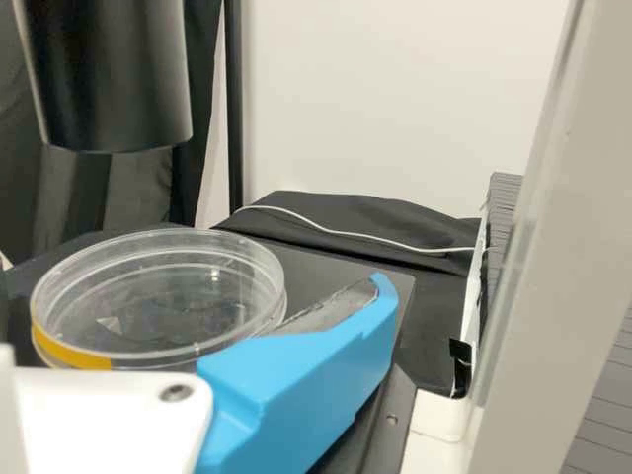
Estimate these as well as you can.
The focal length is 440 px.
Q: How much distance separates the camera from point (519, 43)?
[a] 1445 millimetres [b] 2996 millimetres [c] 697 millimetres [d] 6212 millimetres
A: [c]
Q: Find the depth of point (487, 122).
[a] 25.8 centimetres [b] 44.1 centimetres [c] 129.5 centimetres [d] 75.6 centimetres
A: [d]
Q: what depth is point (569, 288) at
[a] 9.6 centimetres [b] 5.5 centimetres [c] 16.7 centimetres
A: [a]
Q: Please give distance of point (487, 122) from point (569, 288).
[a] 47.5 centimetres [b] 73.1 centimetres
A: [b]
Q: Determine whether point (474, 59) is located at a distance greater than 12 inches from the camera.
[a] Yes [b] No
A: [a]
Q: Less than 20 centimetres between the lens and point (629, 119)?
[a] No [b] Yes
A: [b]
